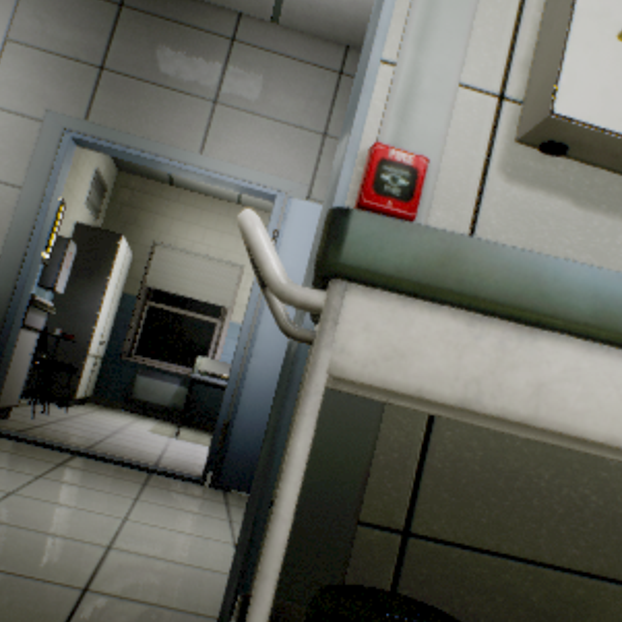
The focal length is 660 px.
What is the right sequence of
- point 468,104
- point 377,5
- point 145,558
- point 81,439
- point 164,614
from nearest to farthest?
1. point 468,104
2. point 377,5
3. point 164,614
4. point 145,558
5. point 81,439

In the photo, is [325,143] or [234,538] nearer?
[234,538]

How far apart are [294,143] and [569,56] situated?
352 cm

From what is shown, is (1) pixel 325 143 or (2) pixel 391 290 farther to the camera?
(1) pixel 325 143

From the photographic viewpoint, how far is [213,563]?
2556 millimetres

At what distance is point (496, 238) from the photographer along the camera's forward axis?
4.83ft

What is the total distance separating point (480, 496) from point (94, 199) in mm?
7946

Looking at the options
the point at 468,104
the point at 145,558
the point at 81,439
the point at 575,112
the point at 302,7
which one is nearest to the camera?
the point at 575,112

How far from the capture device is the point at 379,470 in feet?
4.51

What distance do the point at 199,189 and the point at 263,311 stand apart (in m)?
5.36

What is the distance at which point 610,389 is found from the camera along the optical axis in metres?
0.77

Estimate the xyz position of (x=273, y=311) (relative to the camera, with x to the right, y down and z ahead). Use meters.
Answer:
(-0.07, 0.00, 1.21)

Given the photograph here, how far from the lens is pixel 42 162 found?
442cm

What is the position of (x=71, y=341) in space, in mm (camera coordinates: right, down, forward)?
(-2814, 362, 7630)

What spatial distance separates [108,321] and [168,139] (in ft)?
14.4

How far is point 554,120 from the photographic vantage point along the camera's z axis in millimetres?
1366

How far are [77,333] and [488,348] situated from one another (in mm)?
7486

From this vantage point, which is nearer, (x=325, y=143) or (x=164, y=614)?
(x=164, y=614)

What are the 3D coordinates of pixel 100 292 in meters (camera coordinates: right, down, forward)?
(-2.51, -0.22, 7.75)

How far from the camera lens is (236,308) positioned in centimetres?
956

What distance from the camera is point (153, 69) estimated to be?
4.64 metres

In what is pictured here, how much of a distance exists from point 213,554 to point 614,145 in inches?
83.4

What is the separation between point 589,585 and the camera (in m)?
1.42
